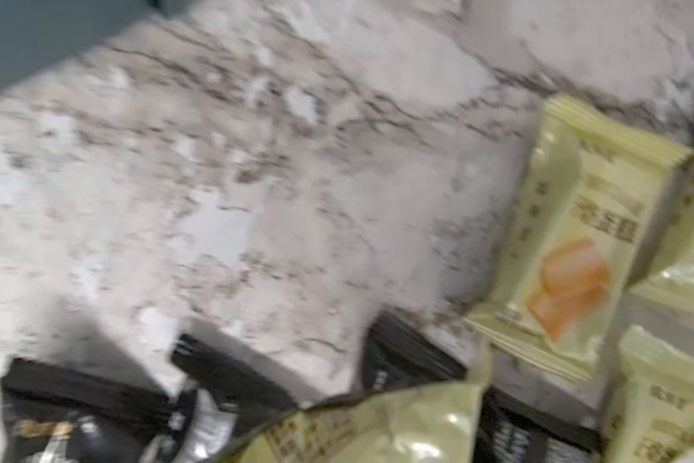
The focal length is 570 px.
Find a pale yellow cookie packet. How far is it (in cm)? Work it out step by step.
Location: (596, 171)
Edge pixels: (514, 214), (632, 266)
Apparent span = √((632 - 514)² + (266 - 214)²) = 129 px
Real span ≈ 4.3 cm
Depth = focal length × real span / apparent span = 570 × 4.3 / 129 = 19.0 cm
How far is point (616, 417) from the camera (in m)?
0.204
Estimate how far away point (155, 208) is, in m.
0.179
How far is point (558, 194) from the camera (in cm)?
18.6
